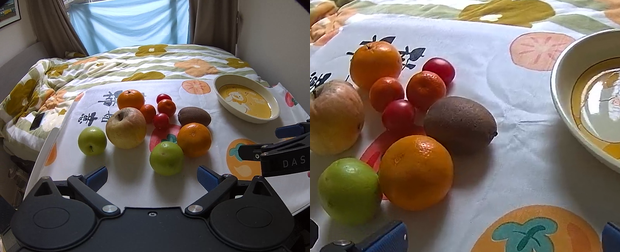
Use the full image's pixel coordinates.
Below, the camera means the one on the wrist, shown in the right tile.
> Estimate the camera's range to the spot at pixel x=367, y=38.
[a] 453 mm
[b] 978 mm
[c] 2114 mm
a
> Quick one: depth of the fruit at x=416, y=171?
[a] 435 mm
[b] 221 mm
b
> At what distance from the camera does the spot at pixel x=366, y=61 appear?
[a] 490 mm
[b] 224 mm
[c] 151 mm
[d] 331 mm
d
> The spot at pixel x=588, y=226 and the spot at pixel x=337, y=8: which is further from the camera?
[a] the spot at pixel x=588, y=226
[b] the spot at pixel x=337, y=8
b
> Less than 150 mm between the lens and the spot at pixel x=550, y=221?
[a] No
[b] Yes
a
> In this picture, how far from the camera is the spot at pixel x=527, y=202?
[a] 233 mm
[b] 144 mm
a
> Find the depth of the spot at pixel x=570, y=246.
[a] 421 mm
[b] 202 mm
b
